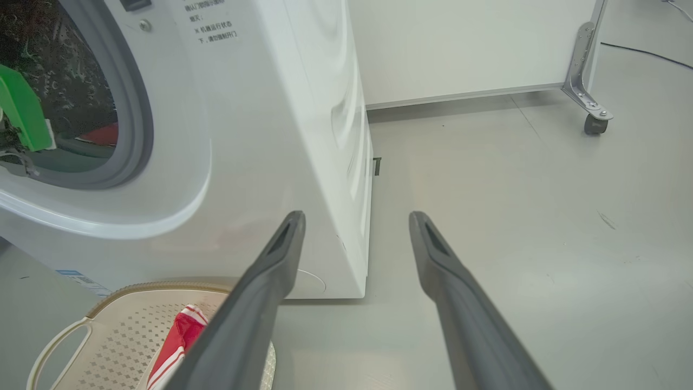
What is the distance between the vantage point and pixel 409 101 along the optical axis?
2.694ft

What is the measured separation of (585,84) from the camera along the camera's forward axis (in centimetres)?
72.0

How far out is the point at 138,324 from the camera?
43.4cm

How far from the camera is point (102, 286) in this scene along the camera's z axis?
1.663ft

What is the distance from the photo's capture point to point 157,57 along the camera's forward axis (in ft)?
0.70

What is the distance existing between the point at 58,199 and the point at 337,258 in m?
0.40

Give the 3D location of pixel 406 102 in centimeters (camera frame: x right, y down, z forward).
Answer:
(18.7, -33.7, 82.5)

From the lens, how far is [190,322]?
1.279 feet

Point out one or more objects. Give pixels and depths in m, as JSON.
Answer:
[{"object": "washing machine", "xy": [260, 108], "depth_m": 0.220}, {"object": "grey gasket", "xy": [138, 108], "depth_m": 0.245}]

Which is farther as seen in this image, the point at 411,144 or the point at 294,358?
the point at 411,144

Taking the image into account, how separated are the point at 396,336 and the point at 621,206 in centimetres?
51.9

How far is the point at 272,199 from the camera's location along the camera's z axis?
0.29 m

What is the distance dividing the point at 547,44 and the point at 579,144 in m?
0.27

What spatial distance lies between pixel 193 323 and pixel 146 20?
1.235ft

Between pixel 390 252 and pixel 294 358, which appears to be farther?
pixel 390 252

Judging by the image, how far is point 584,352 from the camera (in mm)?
356

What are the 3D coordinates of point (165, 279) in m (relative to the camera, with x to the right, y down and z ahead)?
(-0.310, 0.118, 0.452)

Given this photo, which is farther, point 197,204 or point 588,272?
point 588,272
